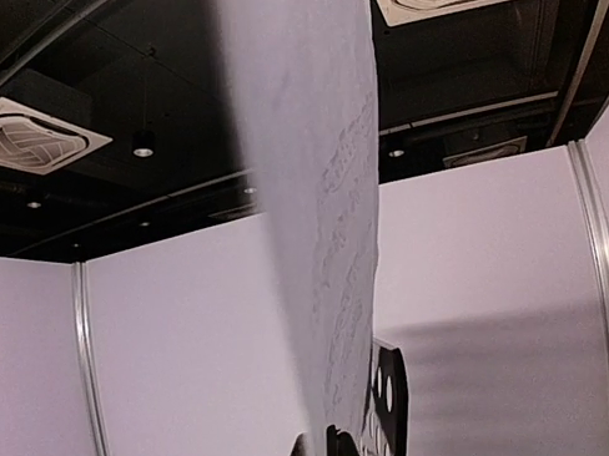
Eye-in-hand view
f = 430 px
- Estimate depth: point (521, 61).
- 307.0 centimetres
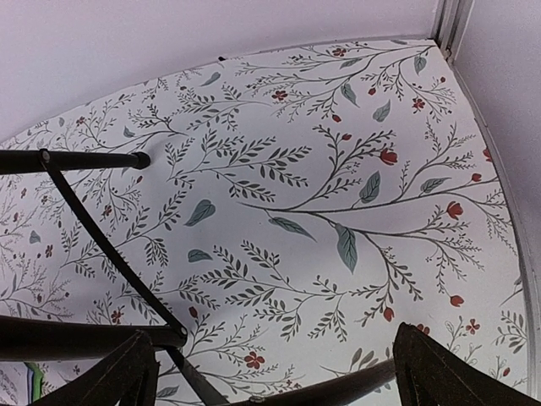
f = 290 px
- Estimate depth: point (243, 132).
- 27.7 centimetres
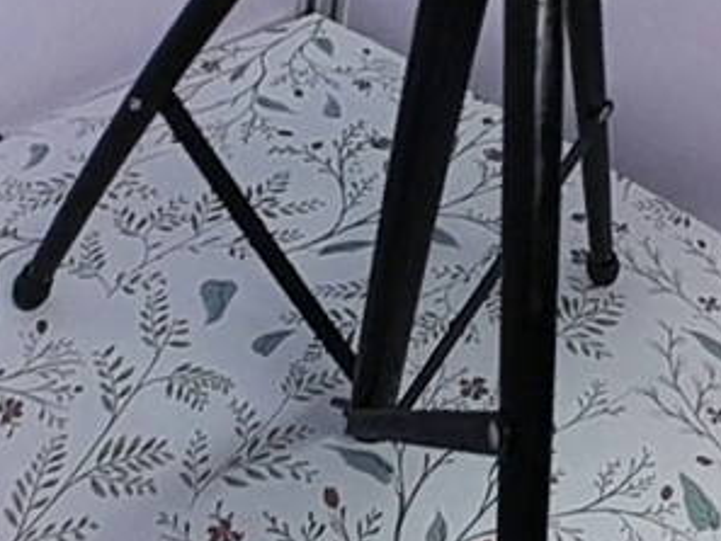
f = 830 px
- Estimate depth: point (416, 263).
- 27.5 centimetres
